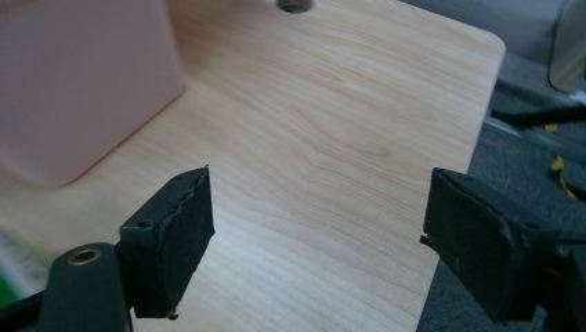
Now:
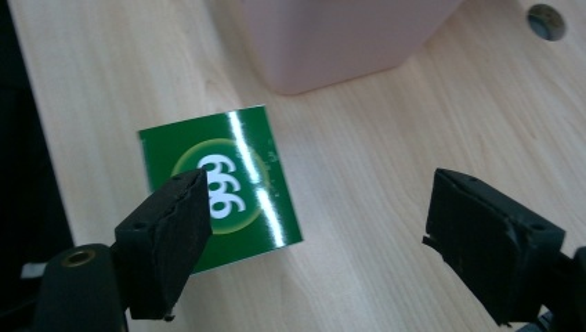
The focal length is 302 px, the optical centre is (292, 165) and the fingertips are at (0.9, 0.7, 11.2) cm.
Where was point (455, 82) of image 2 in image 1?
[244, 78]
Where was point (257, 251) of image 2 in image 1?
out of view
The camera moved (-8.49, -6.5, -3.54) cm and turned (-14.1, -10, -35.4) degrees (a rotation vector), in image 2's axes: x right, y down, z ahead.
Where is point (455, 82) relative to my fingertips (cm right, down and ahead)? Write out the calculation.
Same point in image 1: (244, 78)
Lens distortion: small
Corrected for the turn = (244, 78) rotated by (14.1, 10, 35.4) degrees = (382, -3)
Parallax in y = -3 - 82 = -85 px
Pixels from centre = -3 - 165 = -168 px
Depth = (focal length · move down - pixels from centre · move ahead) / parallax = (302 · (-6.5) - (-168) · (-3.54)) / (-85) = (-1963 - 594.72) / (-85) = -2557.72 / (-85) = 30.1 cm
Right of the camera ≈ 16.4 cm
Down from the camera ≈ -8.4 cm
Offset = (right, down, depth) - fingertips = (16.4, -8.4, 30.1) - (0.9, 0.7, 11.2) = (15.5, -9.1, 18.9) cm
Is that point where the fingertips would close? no
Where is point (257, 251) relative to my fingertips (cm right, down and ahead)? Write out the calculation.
Same point in image 1: out of view, so can't triangulate
Estimated depth ≈ 16.2 cm
Right of the camera = (x - centre x) · depth / focal length = (257 - 292) · 16.2 / 302 = -1.9 cm
Down from the camera = (y - centre y) · depth / focal length = (251 - 165) · 16.2 / 302 = 4.6 cm
Offset = (right, down, depth) - fingertips = (-1.9, 4.6, 16.2) - (0.9, 0.7, 11.2) = (-2.8, 3.9, 5.0) cm
Is that point where the fingertips would close? no
